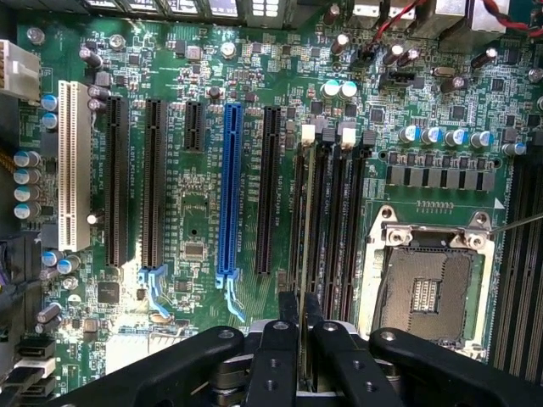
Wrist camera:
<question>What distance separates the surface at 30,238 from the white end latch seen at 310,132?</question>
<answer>154 mm</answer>
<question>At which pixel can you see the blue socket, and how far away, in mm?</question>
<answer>229,187, 175 mm</answer>
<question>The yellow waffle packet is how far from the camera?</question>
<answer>Yellow waffle packet not visible</answer>
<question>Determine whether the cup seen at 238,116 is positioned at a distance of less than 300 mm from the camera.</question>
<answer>Not in view</answer>
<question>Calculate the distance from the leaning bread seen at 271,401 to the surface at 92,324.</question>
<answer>Can't see any leaning bread</answer>
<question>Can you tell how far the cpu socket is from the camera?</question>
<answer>192 mm</answer>
